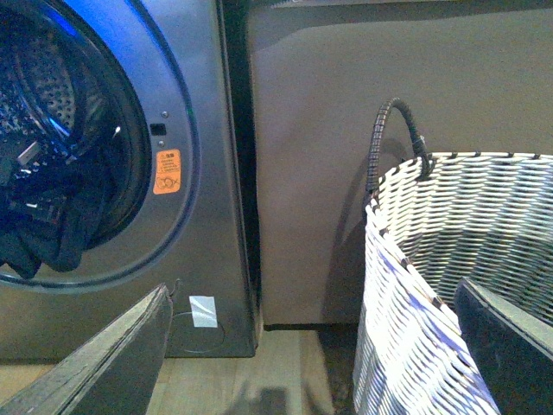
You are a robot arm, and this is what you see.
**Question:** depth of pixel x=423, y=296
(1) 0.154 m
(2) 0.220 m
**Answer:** (2)

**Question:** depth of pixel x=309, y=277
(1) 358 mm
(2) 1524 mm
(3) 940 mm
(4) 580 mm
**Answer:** (4)

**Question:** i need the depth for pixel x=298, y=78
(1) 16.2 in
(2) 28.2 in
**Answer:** (1)

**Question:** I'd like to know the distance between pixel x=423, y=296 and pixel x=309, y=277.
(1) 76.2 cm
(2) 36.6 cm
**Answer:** (2)

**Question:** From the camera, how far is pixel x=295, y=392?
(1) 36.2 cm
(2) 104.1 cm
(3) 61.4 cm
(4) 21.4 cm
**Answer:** (3)

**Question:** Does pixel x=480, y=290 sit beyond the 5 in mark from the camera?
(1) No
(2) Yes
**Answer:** (1)

